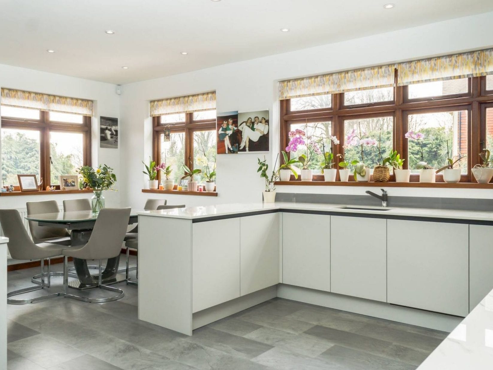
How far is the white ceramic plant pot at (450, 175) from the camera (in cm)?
409.0
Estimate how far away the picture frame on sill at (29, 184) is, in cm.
597.7
